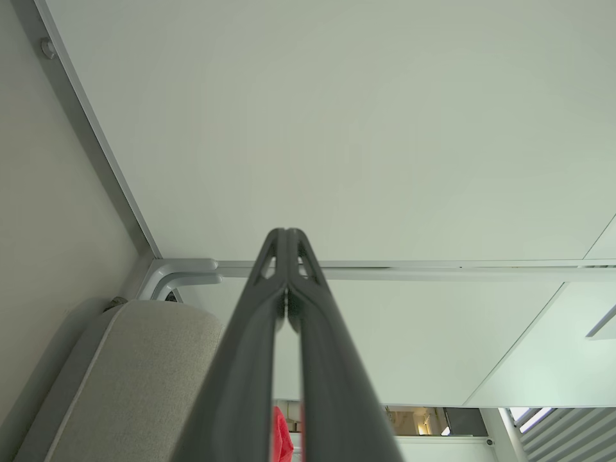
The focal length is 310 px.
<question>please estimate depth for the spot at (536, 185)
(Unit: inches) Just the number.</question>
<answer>30.8</answer>
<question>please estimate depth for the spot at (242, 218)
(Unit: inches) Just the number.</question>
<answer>32.7</answer>
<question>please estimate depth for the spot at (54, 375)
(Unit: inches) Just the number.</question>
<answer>22.9</answer>
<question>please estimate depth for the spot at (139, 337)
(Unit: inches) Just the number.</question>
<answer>23.8</answer>
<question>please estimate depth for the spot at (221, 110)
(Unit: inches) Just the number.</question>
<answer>25.4</answer>
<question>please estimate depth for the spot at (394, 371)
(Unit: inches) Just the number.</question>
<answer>53.3</answer>
